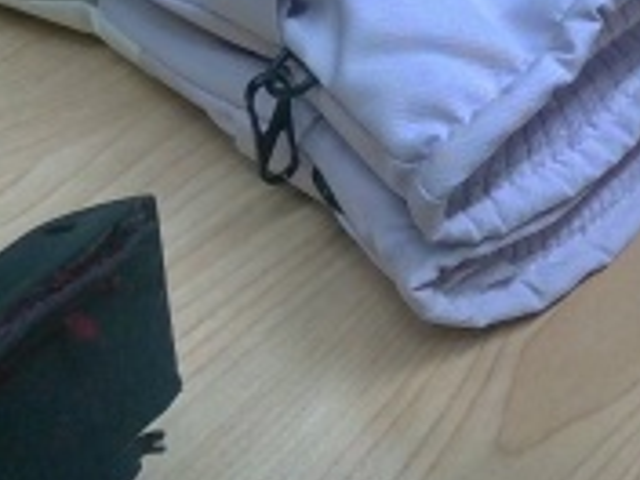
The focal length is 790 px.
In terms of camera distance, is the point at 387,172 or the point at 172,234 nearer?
the point at 387,172

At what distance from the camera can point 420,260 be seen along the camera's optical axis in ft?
0.456

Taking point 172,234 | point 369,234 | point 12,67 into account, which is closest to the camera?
point 369,234

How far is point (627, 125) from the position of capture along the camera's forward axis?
14.9 centimetres

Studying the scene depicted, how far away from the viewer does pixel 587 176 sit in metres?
0.145

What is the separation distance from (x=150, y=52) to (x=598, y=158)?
11.5 cm

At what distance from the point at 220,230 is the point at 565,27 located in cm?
8.9

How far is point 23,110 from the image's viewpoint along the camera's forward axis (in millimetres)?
218

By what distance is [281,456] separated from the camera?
0.455 ft

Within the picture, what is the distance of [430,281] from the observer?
141 mm

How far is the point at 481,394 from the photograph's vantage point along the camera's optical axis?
0.144m

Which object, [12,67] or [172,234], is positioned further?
[12,67]

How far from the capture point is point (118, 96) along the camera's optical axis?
221mm

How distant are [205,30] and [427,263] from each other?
8.1 centimetres

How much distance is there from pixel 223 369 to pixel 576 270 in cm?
7.2

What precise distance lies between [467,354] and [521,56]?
0.058 meters

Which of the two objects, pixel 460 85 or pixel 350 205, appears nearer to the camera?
pixel 460 85

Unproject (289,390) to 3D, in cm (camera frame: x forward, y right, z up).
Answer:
(14.8, -0.5, -2.7)

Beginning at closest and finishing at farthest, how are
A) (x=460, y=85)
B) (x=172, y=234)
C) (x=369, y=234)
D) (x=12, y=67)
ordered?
(x=460, y=85), (x=369, y=234), (x=172, y=234), (x=12, y=67)

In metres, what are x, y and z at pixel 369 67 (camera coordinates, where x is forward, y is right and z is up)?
(0.134, 0.009, 0.029)

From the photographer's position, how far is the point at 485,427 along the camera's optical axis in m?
0.138

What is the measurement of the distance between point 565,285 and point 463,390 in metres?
0.032

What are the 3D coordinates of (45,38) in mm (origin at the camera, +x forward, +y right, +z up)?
(244, -78, 59)
